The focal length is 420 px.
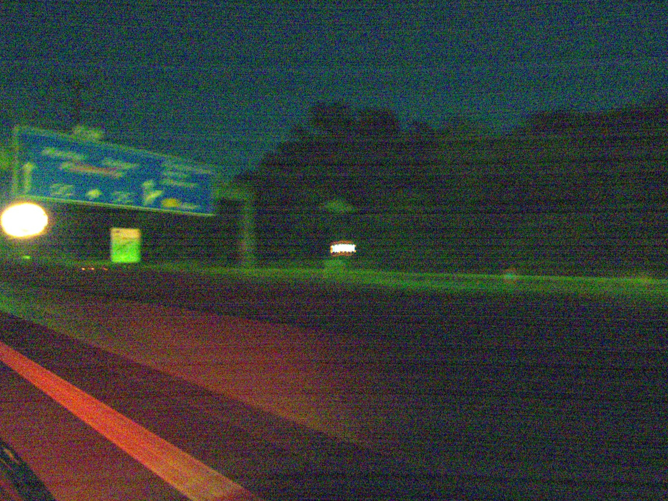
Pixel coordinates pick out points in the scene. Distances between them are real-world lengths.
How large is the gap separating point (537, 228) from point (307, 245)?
18.8m

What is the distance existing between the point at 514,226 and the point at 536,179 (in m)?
3.76

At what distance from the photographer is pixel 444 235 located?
94.9ft

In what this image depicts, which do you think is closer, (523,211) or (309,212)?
(523,211)

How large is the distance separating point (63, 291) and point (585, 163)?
29.2 meters

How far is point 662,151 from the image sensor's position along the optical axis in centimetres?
2947

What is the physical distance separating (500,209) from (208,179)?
24148 mm

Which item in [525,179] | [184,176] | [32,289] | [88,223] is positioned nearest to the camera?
[32,289]

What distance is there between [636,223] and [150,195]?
104ft

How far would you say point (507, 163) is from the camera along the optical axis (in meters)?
32.0

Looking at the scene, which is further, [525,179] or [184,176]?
[184,176]

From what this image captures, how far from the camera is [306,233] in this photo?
3513 centimetres

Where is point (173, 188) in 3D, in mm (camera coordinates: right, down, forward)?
(-12924, -4847, 33576)

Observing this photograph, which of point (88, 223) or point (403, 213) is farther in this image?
point (88, 223)

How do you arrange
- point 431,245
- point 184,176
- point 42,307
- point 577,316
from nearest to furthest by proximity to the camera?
point 577,316 → point 42,307 → point 431,245 → point 184,176

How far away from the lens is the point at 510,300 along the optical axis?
3.37m

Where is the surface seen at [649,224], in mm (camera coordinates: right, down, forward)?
(15218, -1202, 19978)

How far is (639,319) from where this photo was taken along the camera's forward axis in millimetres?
2408

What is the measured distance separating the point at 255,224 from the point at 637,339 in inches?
1784

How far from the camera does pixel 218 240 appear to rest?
150 ft

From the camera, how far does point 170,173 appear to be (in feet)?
110

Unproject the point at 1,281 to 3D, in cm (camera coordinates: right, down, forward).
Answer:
(-1042, 95, 1314)

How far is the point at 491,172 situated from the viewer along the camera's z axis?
31623 millimetres
